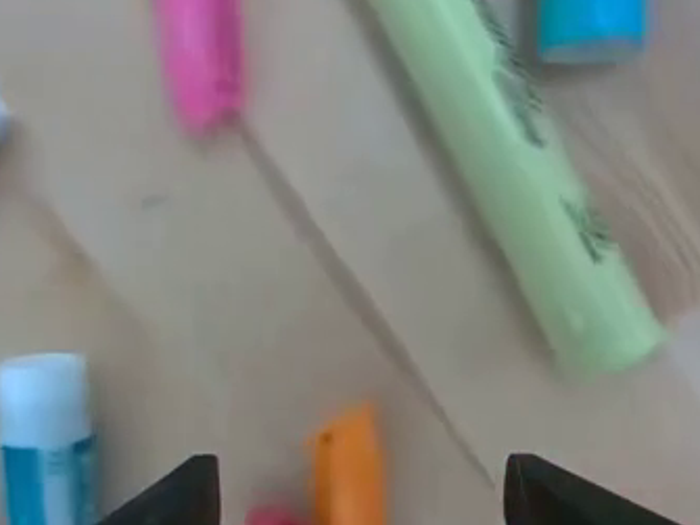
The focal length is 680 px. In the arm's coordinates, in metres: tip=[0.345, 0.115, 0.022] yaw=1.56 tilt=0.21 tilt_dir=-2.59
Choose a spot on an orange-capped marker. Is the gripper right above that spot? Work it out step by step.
Orange-capped marker: pixel (347, 454)
Spot straight below the gripper: (365, 430)
Error right in the image: about -0.004 m
Error up in the image: about -0.004 m
Image right, in the arm's axes = (cos(yaw), sin(yaw)) = (cos(1.56), sin(1.56)) = (0.011, 1.000)
Image up, in the arm's axes = (-sin(yaw), cos(yaw)) = (-1.000, 0.011)
Move = error right * image right + error up * image up = -0.004 * (0.011, 1.000) + (-0.004) * (-1.000, 0.011) = (0.004, -0.004) m
Target = tip + move = (0.345, 0.115) + (0.004, -0.004) = (0.349, 0.111) m
Length of the move = sqrt(0.004^2 + (-0.004)^2) = 0.006 m
Lined up (within 0.02 m)? 0.006 < 0.02, so yes
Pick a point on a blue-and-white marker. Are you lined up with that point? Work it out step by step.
Blue-and-white marker: pixel (40, 390)
Spot straight below the gripper: (365, 430)
Error right in the image: about -0.063 m
Error up in the image: about 0.008 m
Image right, in the arm's axes = (cos(yaw), sin(yaw)) = (cos(1.56), sin(1.56)) = (0.011, 1.000)
Image up, in the arm's axes = (-sin(yaw), cos(yaw)) = (-1.000, 0.011)
Move = error right * image right + error up * image up = -0.063 * (0.011, 1.000) + 0.008 * (-1.000, 0.011) = (-0.009, -0.063) m
Target = tip + move = (0.345, 0.115) + (-0.009, -0.063) = (0.336, 0.052) m
Length of the move = sqrt((-0.009)^2 + (-0.063)^2) = 0.064 m
Lined up (within 0.02 m)? 0.064 >= 0.02, so no
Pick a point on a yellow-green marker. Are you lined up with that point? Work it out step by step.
Yellow-green marker: pixel (454, 47)
Spot straight below the gripper: (365, 430)
Error right in the image: about 0.013 m
Error up in the image: about 0.070 m
Image right, in the arm's axes = (cos(yaw), sin(yaw)) = (cos(1.56), sin(1.56)) = (0.011, 1.000)
Image up, in the arm's axes = (-sin(yaw), cos(yaw)) = (-1.000, 0.011)
Move = error right * image right + error up * image up = 0.013 * (0.011, 1.000) + 0.070 * (-1.000, 0.011) = (-0.070, 0.014) m
Target = tip + move = (0.345, 0.115) + (-0.070, 0.014) = (0.275, 0.129) m
Length of the move = sqrt((-0.070)^2 + 0.014^2) = 0.071 m
Lined up (within 0.02 m)? 0.071 >= 0.02, so no
